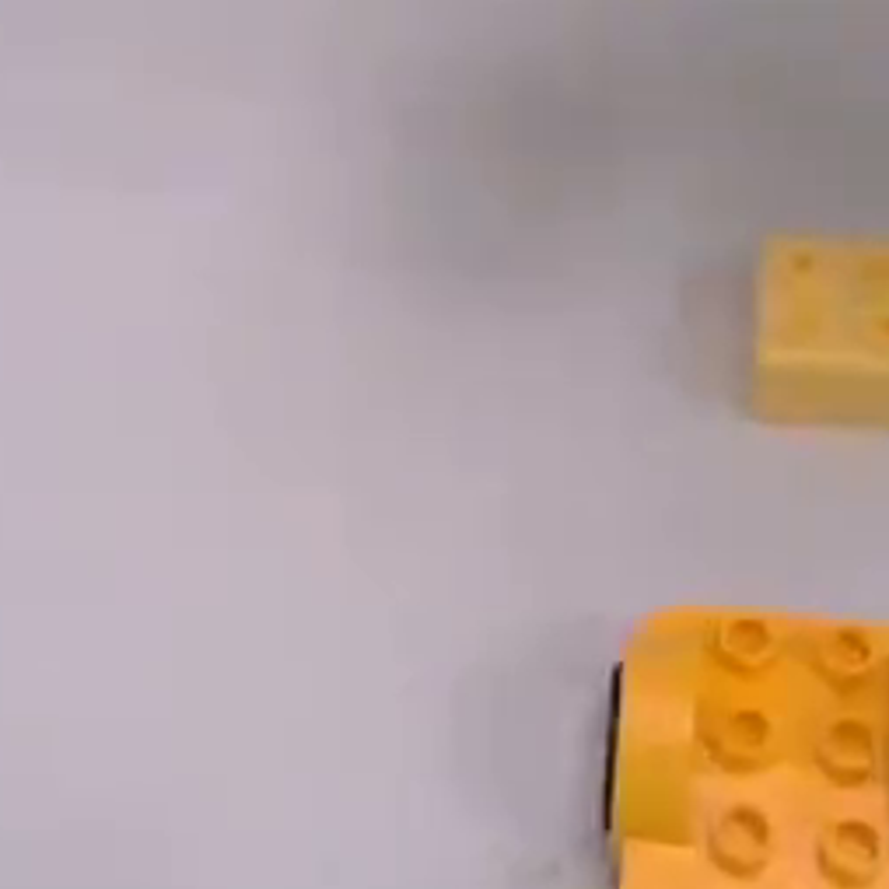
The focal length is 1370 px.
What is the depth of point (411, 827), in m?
0.23
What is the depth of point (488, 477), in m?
0.28
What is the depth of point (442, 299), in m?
0.32
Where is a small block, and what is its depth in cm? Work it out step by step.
Location: (838, 330)
Opposite edges: (836, 239), (836, 425)
Apparent span = 425 - 239 = 186 px
Physical span ≈ 3.9 cm
Distance = focal length * physical span / apparent span = 1370 * 3.9 / 186 = 28.7 cm
